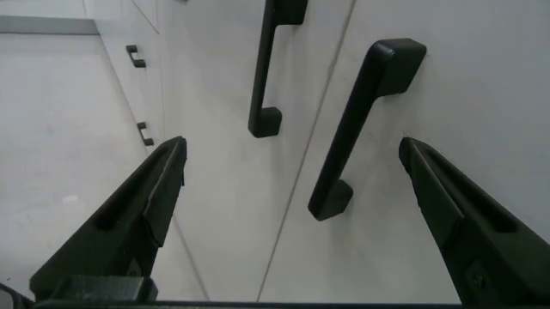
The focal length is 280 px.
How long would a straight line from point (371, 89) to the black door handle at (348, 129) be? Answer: 2.1 cm.
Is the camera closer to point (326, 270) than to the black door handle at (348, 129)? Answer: No.
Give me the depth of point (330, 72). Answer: 16.5 cm.
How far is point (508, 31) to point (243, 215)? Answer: 27.1 cm.
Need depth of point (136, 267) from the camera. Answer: 7.8 cm.
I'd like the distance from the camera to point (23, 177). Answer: 87.1 cm.
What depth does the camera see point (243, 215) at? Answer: 31.4 cm.
